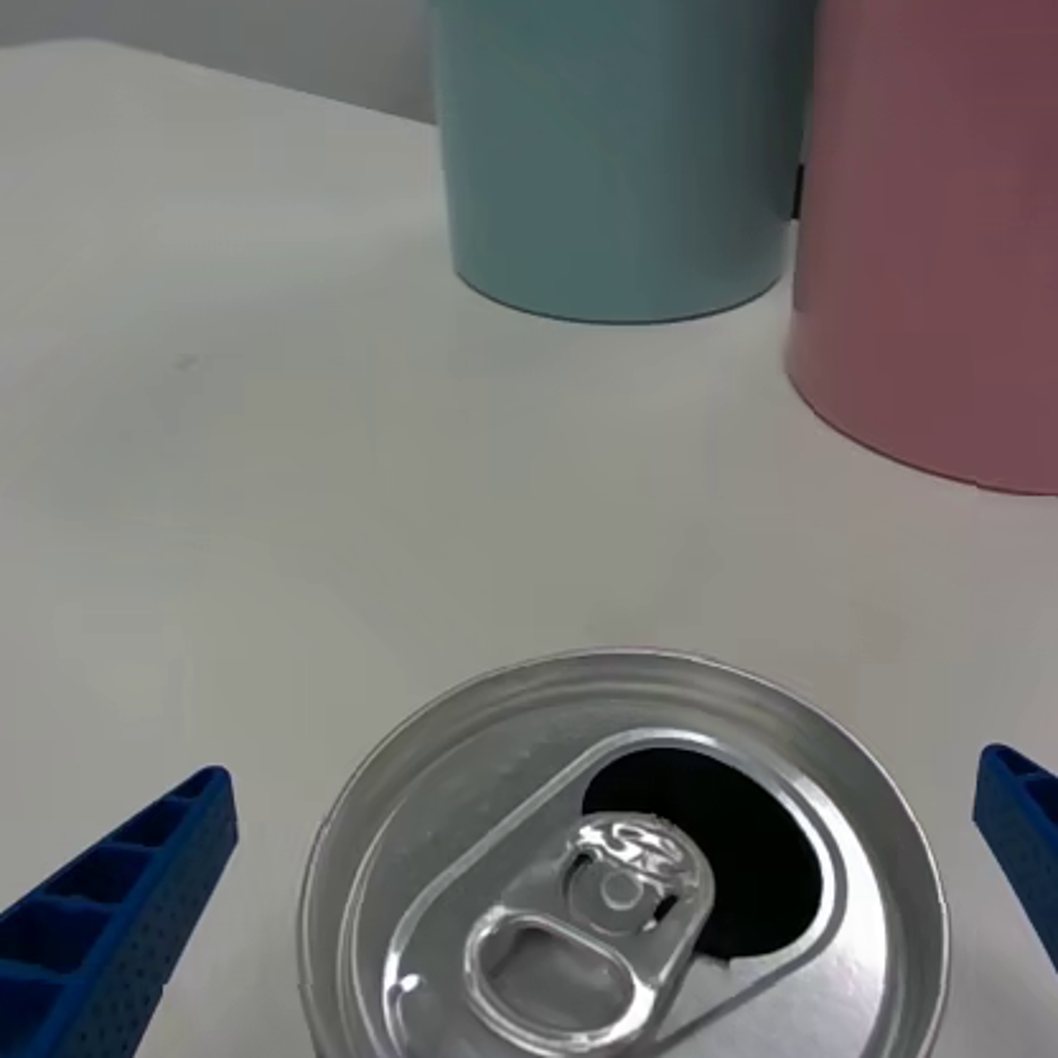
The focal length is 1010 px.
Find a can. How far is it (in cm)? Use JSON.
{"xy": [654, 962], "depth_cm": 7.8}
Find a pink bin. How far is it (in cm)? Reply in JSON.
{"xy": [1016, 171], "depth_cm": 25.2}
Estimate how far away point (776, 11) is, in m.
0.34
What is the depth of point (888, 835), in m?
0.09
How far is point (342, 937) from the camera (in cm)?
7.9
